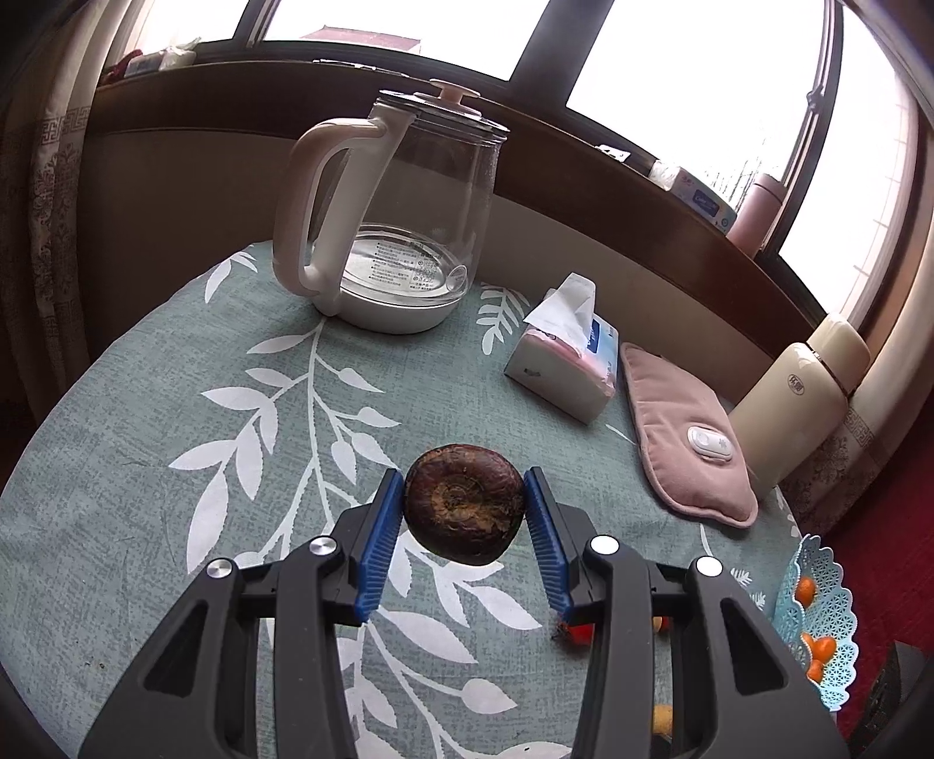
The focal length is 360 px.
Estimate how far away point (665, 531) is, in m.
0.23
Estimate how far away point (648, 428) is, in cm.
30.1
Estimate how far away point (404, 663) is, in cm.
12.3
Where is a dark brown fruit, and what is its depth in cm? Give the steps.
Location: (463, 511)
Opposite edges: (406, 483), (521, 522)
Span in pixels = √((521 − 406)² + (522 − 483)²) = 121 px
Actual span ≈ 3.9 cm
Depth = focal length × actual span ÷ span in pixels = 360 × 3.9 ÷ 121 = 11.6 cm
